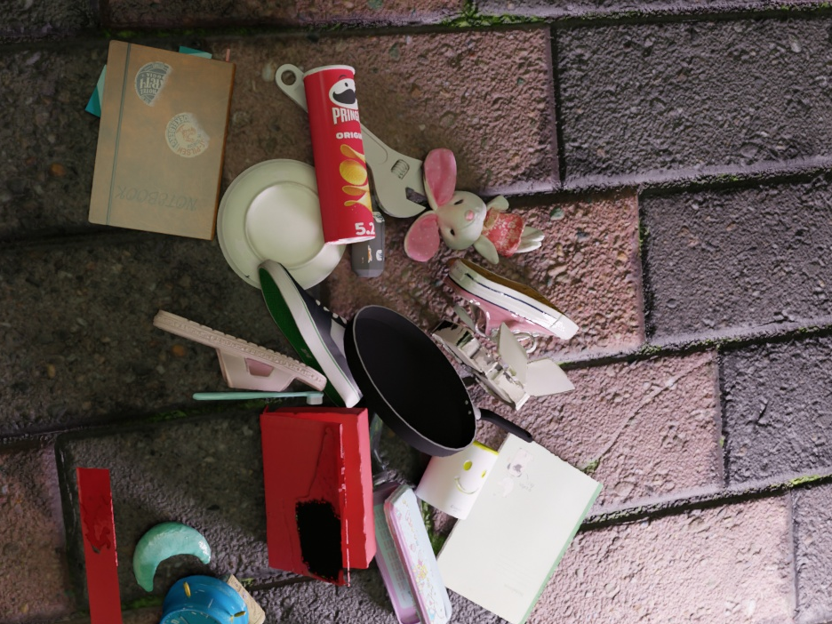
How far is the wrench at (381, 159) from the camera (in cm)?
111.5
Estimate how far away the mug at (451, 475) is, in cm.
115.3
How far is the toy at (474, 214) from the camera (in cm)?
112.9
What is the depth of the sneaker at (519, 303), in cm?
113.5
